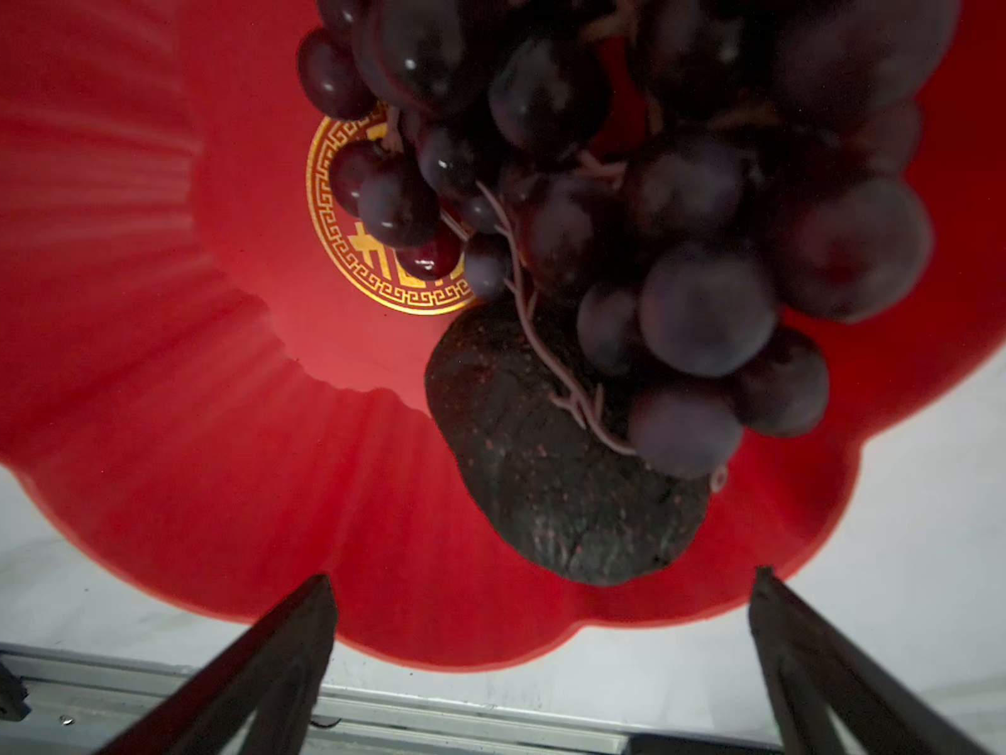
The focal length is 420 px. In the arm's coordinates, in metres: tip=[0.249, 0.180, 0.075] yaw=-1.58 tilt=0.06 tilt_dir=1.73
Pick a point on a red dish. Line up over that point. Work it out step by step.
Red dish: at (191, 386)
Where the gripper would land: (555, 421)
Gap right in the picture ≈ -0.116 m
Gap up in the picture ≈ 0.019 m
Picture right, in the arm's axes = (cos(yaw), sin(yaw)) = (cos(-1.58), sin(-1.58)) = (-0.009, -1.000)
Picture up, in the arm's axes = (-sin(yaw), cos(yaw)) = (1.000, -0.009)
Move = gap right × picture right + gap up × picture up = -0.116 × (-0.009, -1.000) + 0.019 × (1.000, -0.009) = (0.020, 0.116) m
Goal = tip + move = (0.249, 0.180) + (0.020, 0.116) = (0.269, 0.296) m
Distance to move = √(0.020² + 0.116²) = 0.118 m
Already lined up (within 0.02 m)? 0.118 ≥ 0.02, so no
